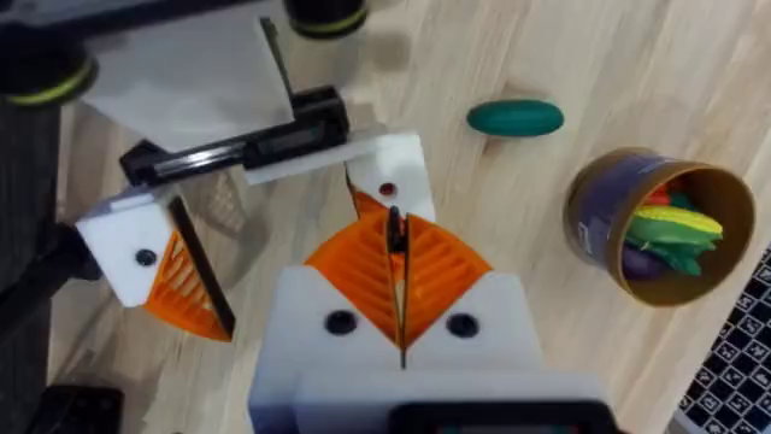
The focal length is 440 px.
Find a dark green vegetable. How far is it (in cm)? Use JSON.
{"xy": [516, 117], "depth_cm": 39.8}
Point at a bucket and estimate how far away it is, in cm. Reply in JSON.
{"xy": [657, 223], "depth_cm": 38.9}
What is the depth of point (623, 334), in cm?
55.3
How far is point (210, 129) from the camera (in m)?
0.177
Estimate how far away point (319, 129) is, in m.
0.203
